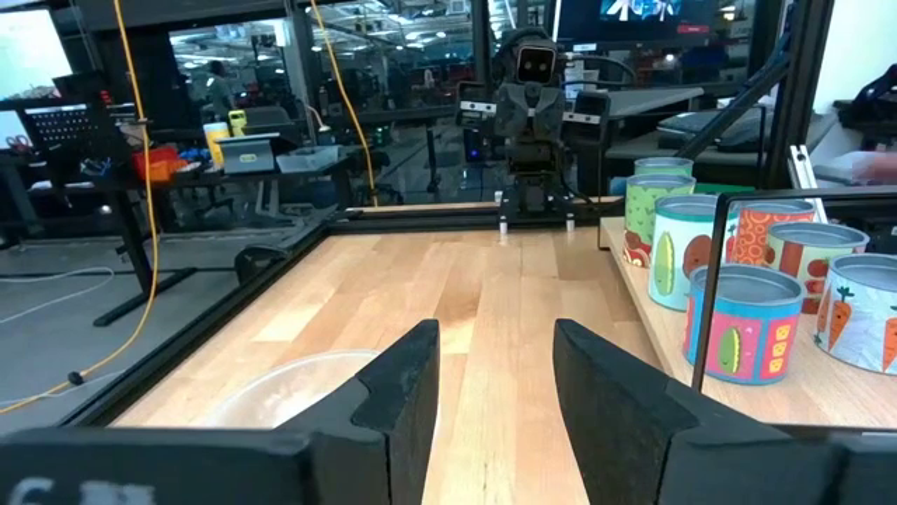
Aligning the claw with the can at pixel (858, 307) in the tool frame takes 248 mm right and 73 mm down.
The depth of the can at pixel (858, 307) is 286 mm.
